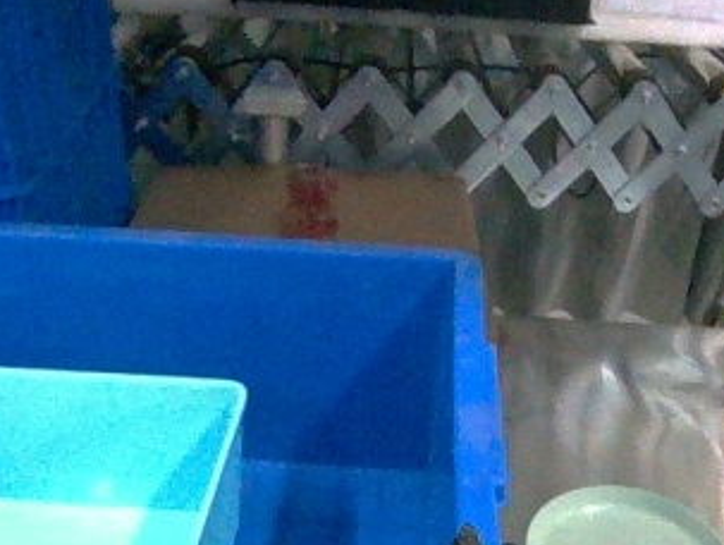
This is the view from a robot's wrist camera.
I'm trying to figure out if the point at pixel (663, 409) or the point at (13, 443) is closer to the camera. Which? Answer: The point at (13, 443) sits closer.
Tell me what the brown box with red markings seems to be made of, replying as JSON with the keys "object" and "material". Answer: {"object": "brown box", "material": "cardboard"}
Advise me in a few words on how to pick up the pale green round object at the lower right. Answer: Grip its rim gently, keeping it level.
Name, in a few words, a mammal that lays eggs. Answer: The platypus.
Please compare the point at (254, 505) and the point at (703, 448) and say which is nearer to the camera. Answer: The point at (254, 505) is nearer the lens.
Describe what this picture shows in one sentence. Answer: A light turquoise container sits in a larger blue bin, with a cardboard box behind it, a pale green round object to the right, and a crisscross metal lattice against a shiny, wrinkled silvery background.
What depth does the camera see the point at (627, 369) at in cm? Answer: Roughly 113.9cm.
